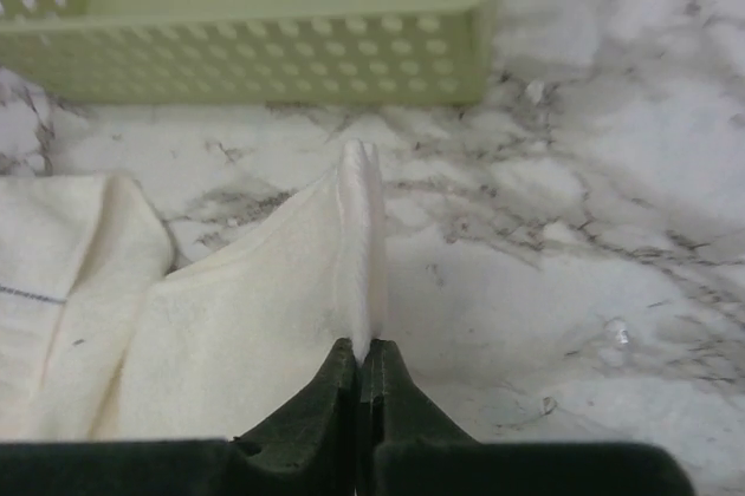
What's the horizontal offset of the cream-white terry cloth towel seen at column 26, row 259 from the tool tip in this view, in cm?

19.2 centimeters to the left

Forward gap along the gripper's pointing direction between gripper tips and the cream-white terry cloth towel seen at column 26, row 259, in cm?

11.1 centimeters

